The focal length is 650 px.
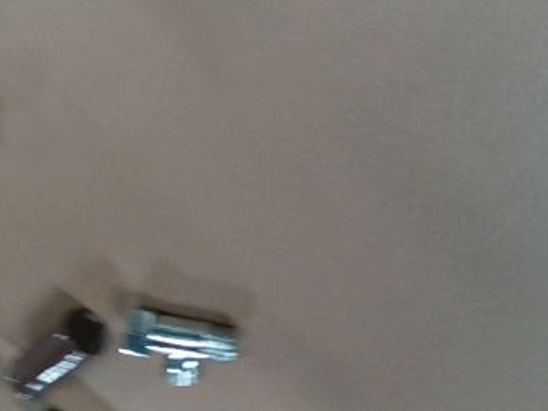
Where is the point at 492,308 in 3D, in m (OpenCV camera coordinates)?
(0.103, 0.050, 0.317)

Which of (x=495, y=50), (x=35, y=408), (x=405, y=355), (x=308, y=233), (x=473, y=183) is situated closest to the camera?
(x=495, y=50)

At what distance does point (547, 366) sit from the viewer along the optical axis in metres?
0.327

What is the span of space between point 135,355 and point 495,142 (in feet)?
0.725

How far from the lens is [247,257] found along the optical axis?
323 millimetres

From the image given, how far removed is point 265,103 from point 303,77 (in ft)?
0.067

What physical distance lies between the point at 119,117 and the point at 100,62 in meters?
0.026

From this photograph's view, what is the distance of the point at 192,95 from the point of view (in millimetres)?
290

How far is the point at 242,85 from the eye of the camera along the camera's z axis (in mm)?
285

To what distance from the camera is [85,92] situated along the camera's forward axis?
29.6 cm

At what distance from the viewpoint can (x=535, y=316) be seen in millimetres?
316

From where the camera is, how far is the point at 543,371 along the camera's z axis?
1.079ft

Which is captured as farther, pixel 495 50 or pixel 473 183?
pixel 473 183

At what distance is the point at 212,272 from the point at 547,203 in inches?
6.18

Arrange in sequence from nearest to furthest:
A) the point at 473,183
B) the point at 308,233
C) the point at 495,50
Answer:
the point at 495,50 < the point at 473,183 < the point at 308,233

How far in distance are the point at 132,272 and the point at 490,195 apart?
7.05 inches

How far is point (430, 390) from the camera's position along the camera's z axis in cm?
34.4

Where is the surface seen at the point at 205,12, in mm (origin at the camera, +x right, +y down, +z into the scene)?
(-29, -80, 273)

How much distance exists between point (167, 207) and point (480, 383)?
0.183m

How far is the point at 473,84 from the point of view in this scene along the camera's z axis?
0.895 feet

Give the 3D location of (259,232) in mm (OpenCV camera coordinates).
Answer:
(-8, 13, 316)

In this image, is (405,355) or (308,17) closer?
(308,17)

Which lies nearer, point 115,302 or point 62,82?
point 62,82
